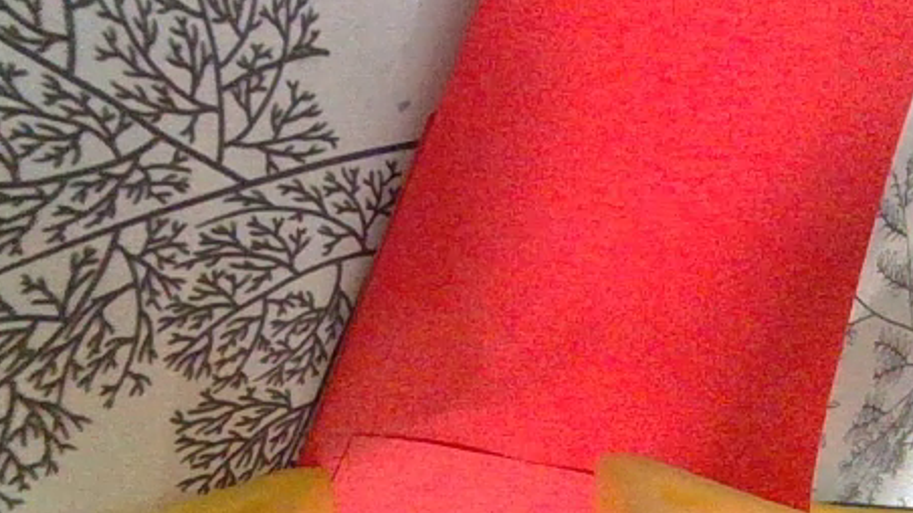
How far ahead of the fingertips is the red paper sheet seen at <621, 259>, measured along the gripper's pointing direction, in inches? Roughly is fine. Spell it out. one inch
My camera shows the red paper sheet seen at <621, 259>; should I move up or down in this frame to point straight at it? up
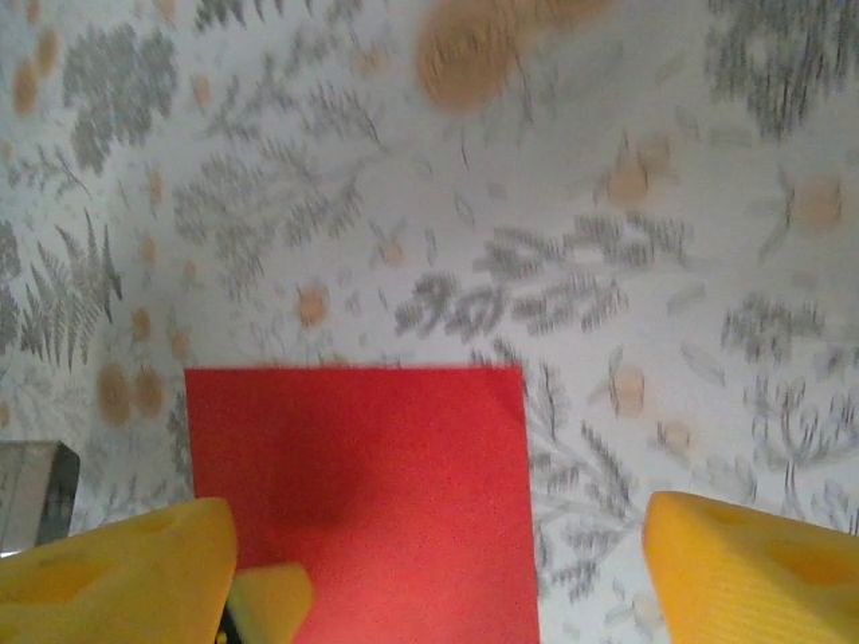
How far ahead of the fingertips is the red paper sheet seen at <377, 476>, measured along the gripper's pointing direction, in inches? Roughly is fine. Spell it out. four inches
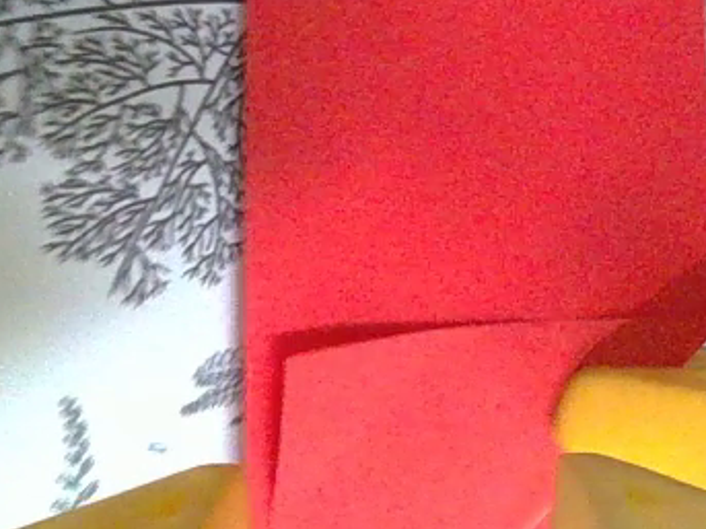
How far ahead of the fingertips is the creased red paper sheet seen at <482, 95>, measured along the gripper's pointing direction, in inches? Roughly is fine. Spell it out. three inches
